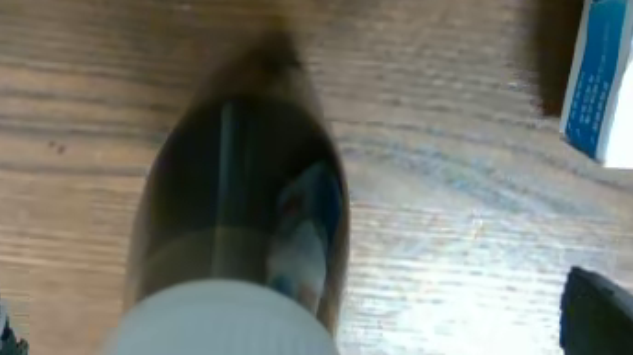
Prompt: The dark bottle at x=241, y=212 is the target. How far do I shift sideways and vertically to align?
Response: left: 0.2 centimetres and up: 2.6 centimetres

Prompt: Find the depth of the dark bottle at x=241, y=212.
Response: approx. 7.6 centimetres

